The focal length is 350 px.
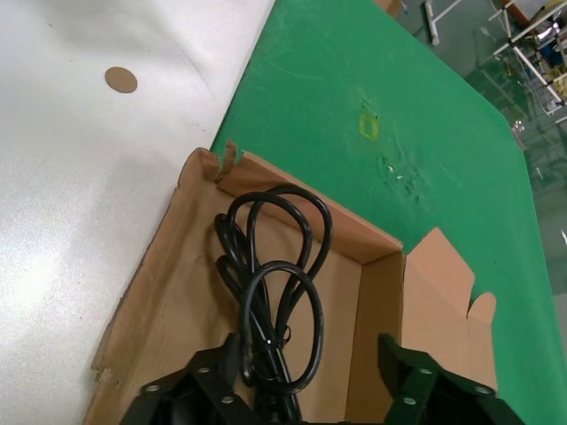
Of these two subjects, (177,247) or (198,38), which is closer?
(177,247)

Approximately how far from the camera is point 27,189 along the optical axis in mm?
231

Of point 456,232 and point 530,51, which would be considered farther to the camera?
point 530,51

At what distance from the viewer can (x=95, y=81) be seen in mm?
284

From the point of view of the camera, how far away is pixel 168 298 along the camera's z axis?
0.809ft

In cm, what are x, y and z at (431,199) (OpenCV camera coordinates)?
(20.4, -2.1, 48.1)

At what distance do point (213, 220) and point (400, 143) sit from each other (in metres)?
0.32

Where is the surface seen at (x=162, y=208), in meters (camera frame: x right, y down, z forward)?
(-0.098, -0.005, 0.276)

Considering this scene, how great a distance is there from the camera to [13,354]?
7.79 inches

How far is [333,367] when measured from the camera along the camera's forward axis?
301 millimetres

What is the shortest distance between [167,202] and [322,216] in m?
0.12

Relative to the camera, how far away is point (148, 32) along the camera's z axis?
1.085 ft

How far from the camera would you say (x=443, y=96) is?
0.62 m

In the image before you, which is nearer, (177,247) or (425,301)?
(177,247)

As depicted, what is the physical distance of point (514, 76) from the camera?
12.475 feet

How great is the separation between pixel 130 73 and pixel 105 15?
6.3cm

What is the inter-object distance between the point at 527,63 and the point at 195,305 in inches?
194.70

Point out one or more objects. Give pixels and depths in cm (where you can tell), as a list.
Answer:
- box (169, 302): 24.6 cm
- cord (267, 275)
